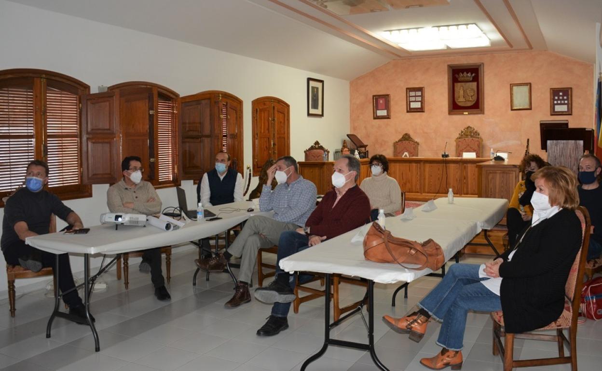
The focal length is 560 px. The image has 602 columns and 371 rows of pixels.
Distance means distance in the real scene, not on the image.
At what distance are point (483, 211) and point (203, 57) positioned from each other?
461cm

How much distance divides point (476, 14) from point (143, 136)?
5.04 metres

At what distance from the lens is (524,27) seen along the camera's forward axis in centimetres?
878

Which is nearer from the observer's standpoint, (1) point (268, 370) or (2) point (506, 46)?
(1) point (268, 370)

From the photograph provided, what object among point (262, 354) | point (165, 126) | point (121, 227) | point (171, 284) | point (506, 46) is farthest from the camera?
point (506, 46)

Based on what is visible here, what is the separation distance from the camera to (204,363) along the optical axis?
3678 millimetres

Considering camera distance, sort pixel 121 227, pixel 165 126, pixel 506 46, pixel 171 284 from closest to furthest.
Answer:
pixel 121 227 → pixel 171 284 → pixel 165 126 → pixel 506 46

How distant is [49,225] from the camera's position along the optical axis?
4930 millimetres

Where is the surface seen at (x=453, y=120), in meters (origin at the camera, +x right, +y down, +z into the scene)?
(3.28, -1.41, 11.97)

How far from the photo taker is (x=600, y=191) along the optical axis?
16.1 feet

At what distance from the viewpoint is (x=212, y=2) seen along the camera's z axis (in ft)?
21.7

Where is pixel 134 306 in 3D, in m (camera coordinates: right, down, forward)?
(-1.48, 1.08, 4.95)

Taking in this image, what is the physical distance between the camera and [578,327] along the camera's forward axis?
4.22m

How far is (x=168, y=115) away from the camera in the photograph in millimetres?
7301

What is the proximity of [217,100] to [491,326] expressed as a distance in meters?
4.94

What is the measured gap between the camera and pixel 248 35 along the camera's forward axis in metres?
8.08

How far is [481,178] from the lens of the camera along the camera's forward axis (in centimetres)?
804

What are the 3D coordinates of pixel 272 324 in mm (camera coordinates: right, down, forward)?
(-214, 1055, 4219)

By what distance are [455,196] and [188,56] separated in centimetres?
628

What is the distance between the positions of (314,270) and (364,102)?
32.5ft

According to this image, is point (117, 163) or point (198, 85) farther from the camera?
point (198, 85)

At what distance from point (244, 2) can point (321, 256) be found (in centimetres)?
442

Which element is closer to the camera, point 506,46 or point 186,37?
point 186,37
